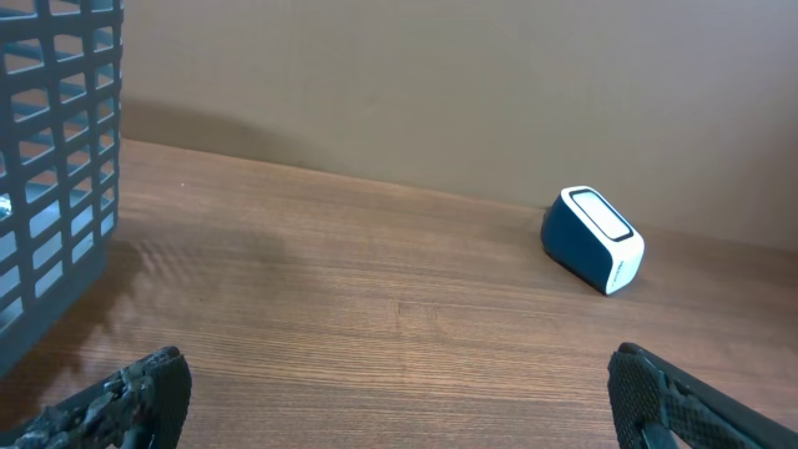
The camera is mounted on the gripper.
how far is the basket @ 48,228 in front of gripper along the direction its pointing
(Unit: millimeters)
140mm.
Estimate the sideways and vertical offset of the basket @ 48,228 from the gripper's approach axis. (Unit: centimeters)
Left: 20.7cm and down: 3.4cm.
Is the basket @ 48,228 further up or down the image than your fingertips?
Up.
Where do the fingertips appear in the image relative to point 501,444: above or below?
Above.
